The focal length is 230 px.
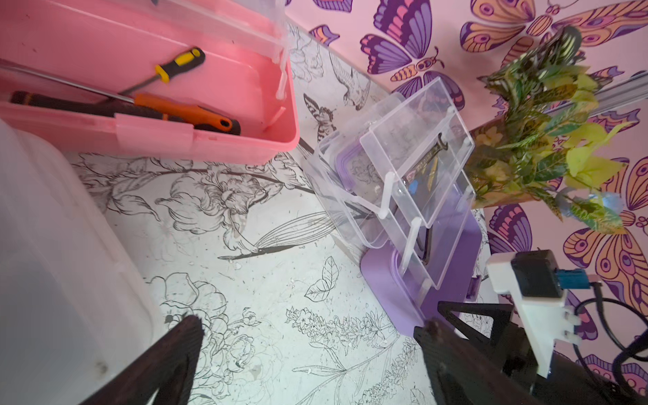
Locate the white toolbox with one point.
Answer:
(49, 247)

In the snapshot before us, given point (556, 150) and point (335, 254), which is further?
point (556, 150)

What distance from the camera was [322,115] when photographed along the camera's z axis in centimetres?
39.0

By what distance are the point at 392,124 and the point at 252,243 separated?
0.214 metres

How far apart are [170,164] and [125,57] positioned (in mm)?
115

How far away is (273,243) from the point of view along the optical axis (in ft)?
0.941

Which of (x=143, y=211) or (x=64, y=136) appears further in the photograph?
(x=143, y=211)

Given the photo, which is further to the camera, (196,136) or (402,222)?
(402,222)

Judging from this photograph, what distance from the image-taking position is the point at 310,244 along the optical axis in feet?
1.046

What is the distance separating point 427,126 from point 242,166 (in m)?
0.257

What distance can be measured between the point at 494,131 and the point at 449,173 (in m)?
0.177

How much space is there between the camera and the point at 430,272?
1.040 ft

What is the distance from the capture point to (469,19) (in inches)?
16.58

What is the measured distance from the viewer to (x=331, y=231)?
0.346 metres

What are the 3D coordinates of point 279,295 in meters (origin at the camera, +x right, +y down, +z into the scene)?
(-0.055, 0.105, 0.277)

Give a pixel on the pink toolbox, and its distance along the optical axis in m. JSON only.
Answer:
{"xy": [145, 139], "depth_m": 0.165}

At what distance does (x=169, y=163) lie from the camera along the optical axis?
9.34 inches

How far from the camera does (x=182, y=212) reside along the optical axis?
0.771 feet

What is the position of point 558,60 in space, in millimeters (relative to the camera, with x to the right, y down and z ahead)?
(368, -209, 375)
